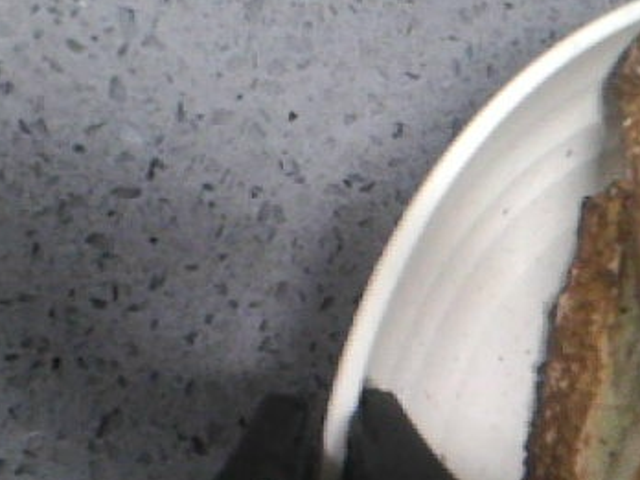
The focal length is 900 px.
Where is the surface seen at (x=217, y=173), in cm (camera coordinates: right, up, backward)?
(-1.5, 1.0, -13.6)

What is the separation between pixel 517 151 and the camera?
154mm

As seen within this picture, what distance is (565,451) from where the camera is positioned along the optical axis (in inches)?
5.56

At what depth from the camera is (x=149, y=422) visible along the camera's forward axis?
12.6 cm

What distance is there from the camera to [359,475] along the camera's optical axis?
0.336 feet

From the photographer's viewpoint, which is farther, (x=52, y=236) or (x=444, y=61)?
(x=444, y=61)

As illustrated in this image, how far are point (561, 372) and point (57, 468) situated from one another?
0.080m

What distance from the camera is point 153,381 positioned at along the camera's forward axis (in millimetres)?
127

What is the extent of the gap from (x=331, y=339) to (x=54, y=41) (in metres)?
0.060

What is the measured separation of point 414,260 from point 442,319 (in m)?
0.014

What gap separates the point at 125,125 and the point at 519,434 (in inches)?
3.13

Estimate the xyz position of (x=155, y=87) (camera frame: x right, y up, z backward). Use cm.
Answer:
(-2.5, 2.3, -13.5)

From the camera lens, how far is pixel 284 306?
136 mm

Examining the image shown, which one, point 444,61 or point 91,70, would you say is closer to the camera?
point 91,70

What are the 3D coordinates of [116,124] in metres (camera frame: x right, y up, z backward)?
(-0.030, 0.017, -0.132)

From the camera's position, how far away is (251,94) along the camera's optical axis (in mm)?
140

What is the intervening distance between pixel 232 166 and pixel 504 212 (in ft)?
0.158

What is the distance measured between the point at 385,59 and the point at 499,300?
1.75 inches

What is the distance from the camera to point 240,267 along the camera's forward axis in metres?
0.135

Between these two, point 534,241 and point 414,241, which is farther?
point 534,241

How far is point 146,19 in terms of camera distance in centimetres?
13.6
